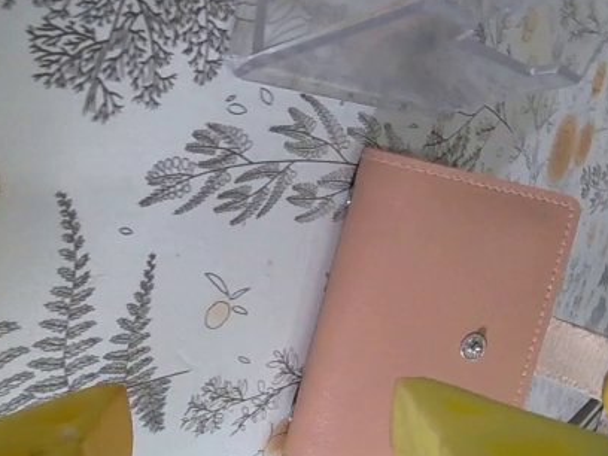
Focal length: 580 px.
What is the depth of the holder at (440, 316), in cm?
19.5
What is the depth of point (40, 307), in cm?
11.5
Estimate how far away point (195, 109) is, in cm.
13.1
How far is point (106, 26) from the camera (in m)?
0.110
